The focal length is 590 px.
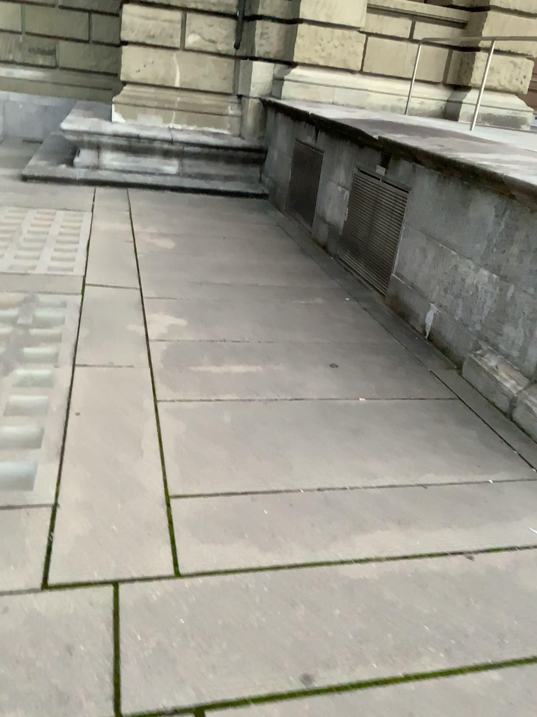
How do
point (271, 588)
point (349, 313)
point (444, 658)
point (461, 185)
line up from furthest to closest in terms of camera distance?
point (349, 313), point (461, 185), point (271, 588), point (444, 658)

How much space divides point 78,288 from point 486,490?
300 centimetres

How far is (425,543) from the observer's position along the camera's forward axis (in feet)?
7.14

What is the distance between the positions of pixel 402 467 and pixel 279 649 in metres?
1.15

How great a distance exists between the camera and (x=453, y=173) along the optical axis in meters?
3.73

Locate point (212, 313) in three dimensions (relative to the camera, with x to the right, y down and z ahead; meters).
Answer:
(-0.38, -0.25, 4.07)

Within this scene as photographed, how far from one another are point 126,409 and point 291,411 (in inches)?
31.5

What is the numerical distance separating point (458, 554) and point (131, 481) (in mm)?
1251

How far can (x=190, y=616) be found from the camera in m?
1.75

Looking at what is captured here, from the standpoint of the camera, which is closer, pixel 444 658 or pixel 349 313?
pixel 444 658

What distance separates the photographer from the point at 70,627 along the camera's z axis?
5.49 feet

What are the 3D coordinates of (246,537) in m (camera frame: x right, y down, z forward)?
(-0.08, 0.66, 2.09)

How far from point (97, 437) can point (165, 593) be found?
92 centimetres

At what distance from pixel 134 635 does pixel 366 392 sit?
1.91 meters

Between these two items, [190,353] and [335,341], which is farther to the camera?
[335,341]

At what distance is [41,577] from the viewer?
1821 mm

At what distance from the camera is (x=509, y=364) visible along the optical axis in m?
3.31

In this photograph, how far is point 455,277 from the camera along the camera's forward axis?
3824mm

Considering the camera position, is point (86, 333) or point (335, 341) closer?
point (86, 333)

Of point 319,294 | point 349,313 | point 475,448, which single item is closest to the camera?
point 475,448

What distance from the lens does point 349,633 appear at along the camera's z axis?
5.80 ft

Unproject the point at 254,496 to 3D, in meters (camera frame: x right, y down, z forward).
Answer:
(-0.05, 0.57, 2.32)

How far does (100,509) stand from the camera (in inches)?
83.8
